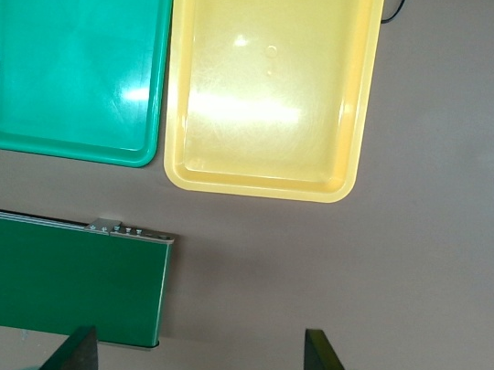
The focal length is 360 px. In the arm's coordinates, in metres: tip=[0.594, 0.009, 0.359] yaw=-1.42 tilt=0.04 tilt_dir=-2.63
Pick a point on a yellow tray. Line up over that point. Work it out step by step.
Yellow tray: pixel (273, 63)
Spot straight below the gripper: (214, 212)
Offset right in the image ≈ 0.085 m
Offset up in the image ≈ 0.206 m
Image right, in the arm's axes = (cos(yaw), sin(yaw)) = (cos(-1.42), sin(-1.42)) = (0.150, -0.989)
Image up, in the arm's axes = (-sin(yaw), cos(yaw)) = (0.989, 0.150)
Move = offset right × image right + offset up × image up = 0.085 × (0.150, -0.989) + 0.206 × (0.989, 0.150) = (0.216, -0.053) m
Goal = tip + move = (0.594, 0.009) + (0.216, -0.053) = (0.810, -0.044) m
Distance to move = √(0.216² + (-0.053)²) = 0.222 m
Lined up before moving (within 0.02 m)? 0.222 ≥ 0.02, so no
